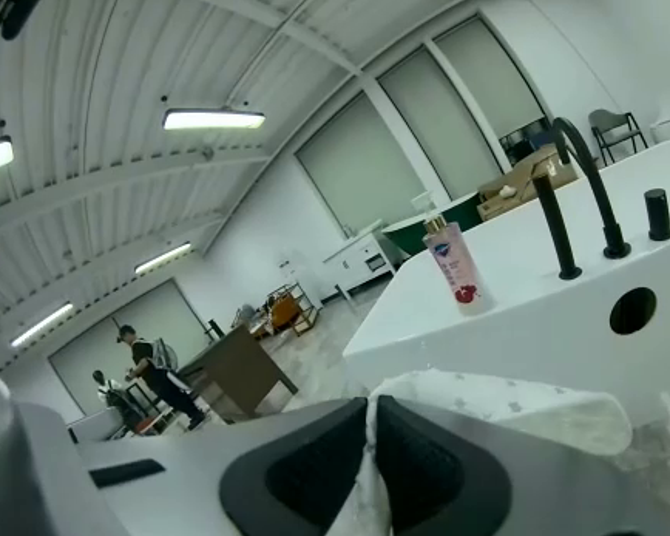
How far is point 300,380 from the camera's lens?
81.73 inches

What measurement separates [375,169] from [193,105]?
2.468 meters

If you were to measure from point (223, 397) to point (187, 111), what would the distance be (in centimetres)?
239.8

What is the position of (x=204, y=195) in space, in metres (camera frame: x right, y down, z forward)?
(-2.356, -1.304, 3.988)

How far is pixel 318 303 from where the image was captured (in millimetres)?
4690

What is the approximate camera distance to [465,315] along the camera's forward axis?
0.422 m

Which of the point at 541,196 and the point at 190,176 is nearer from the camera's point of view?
the point at 541,196

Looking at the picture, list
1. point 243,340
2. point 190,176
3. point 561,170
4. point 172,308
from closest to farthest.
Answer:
point 561,170
point 243,340
point 190,176
point 172,308

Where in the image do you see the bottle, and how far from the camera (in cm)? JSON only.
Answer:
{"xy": [456, 266], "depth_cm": 38.8}

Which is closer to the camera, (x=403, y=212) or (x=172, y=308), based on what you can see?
(x=403, y=212)

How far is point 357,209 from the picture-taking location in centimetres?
376.1

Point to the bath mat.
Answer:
[502, 402]

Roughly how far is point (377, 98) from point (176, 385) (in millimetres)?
4609

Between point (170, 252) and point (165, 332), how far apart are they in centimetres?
175.9

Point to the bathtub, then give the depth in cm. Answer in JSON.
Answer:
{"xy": [579, 312], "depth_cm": 28.2}

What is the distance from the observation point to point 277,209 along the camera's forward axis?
4.407 m

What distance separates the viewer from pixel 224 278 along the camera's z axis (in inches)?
226.27

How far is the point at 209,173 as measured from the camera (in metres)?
3.476

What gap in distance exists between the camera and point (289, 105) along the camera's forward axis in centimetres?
305.5

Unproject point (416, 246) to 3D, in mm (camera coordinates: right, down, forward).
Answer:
(979, -275, 2728)
